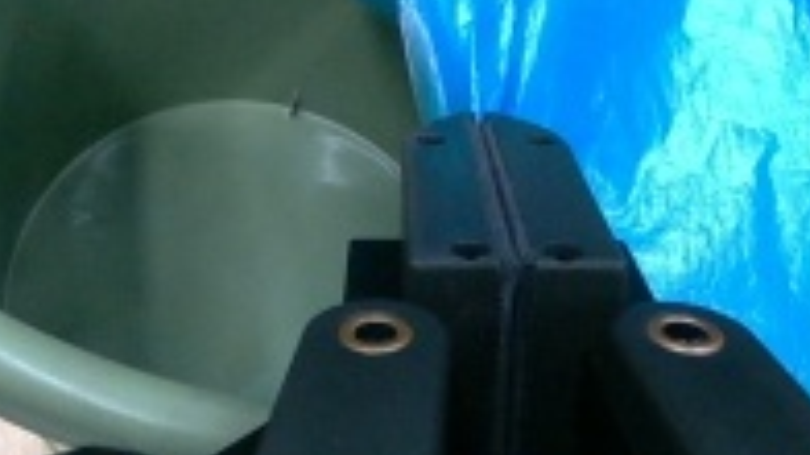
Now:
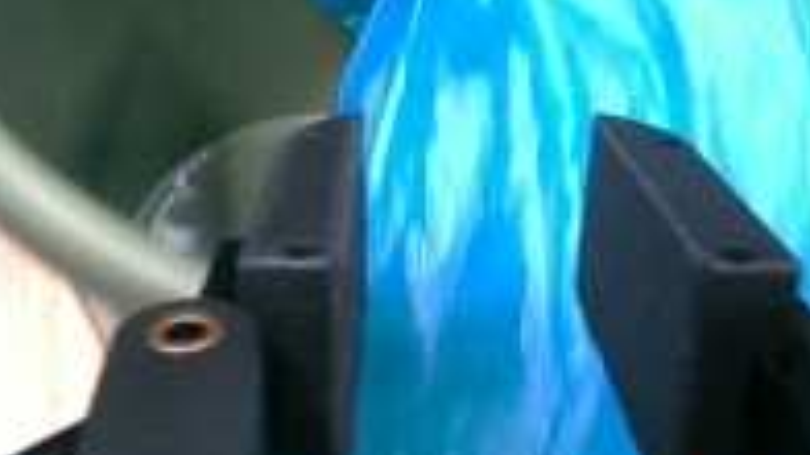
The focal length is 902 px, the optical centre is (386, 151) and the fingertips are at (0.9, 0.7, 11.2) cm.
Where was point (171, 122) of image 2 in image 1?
[73, 107]
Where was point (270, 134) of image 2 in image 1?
[183, 122]
